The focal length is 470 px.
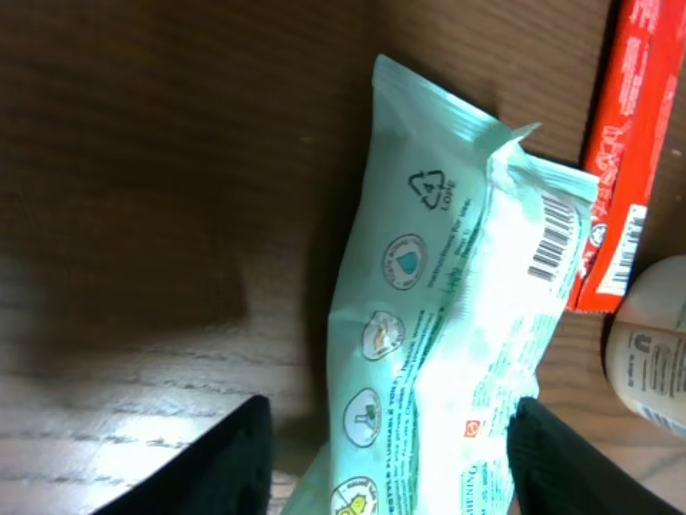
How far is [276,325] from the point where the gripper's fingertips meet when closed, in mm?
41

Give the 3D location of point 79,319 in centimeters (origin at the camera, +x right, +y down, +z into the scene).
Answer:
(-5.7, 1.4, 10.6)

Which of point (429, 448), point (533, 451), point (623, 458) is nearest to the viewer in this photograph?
point (533, 451)

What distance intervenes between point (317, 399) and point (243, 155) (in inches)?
2.69

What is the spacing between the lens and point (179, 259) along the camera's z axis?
111mm

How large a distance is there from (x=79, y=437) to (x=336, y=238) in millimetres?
75

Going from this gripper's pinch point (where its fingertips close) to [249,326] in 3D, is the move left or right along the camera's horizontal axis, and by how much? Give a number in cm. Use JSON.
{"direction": "left", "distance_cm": 3.2}

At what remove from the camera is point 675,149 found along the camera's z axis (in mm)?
164

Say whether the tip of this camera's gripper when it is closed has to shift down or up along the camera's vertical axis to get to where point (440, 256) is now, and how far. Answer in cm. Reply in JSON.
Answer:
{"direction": "up", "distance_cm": 3.4}

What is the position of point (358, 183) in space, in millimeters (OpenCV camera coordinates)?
(4, -19, 122)

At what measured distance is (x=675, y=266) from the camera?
15.9 centimetres

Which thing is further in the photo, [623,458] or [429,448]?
[623,458]

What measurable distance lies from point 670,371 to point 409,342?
4.19 inches

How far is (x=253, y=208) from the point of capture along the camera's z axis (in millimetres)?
114

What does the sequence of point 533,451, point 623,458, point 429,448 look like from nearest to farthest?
1. point 533,451
2. point 429,448
3. point 623,458

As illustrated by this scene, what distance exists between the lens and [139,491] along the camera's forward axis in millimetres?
61

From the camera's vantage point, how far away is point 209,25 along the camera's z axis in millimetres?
104

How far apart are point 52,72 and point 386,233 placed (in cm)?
7.4

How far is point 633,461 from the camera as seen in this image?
19.2 centimetres

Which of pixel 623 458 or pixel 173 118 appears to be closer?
pixel 173 118

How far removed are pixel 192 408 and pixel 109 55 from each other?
0.268ft

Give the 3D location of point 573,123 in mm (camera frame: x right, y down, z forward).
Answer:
(75, -44, 144)

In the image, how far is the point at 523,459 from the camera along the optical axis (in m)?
0.080

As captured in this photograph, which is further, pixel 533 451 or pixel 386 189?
pixel 386 189

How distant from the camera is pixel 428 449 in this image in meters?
0.100

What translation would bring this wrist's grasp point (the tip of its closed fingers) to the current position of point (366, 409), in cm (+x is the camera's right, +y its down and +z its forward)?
(-0.3, -0.1, 0.4)
